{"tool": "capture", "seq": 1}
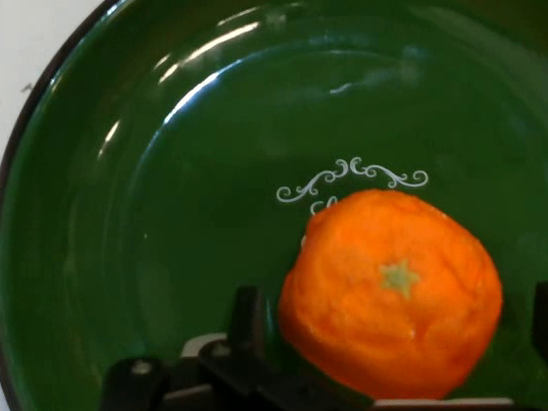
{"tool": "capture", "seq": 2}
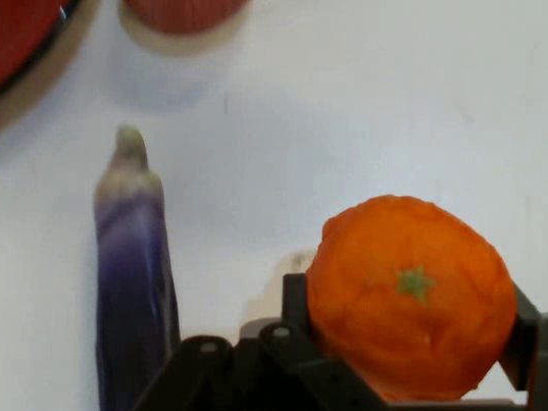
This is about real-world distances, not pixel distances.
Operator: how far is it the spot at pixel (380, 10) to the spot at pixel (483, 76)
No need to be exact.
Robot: about 61 mm
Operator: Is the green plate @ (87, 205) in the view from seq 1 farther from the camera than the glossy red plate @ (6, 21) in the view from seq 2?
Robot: no
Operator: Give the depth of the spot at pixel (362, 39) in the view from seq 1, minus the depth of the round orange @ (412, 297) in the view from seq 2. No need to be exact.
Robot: 86 mm
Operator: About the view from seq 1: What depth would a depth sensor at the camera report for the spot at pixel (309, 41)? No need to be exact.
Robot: about 229 mm
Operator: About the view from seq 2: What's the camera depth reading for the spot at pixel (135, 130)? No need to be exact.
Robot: about 305 mm
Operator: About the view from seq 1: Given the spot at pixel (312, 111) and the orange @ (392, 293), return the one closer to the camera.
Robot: the orange @ (392, 293)
